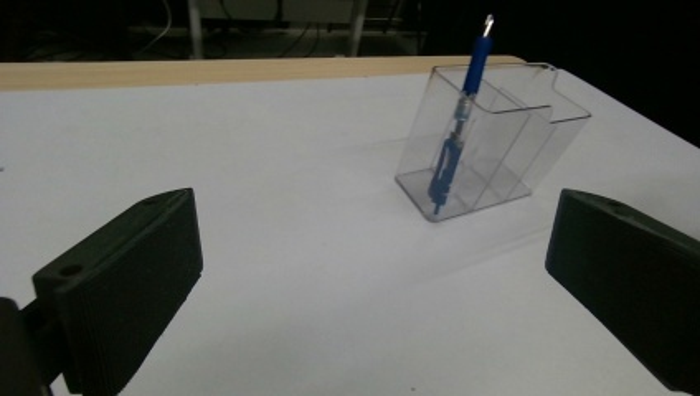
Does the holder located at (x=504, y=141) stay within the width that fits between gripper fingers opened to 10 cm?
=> Nope.
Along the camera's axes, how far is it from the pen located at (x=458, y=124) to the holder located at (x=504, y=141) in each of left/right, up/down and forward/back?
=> Right 3.3 cm, down 1.0 cm and forward 0.6 cm.
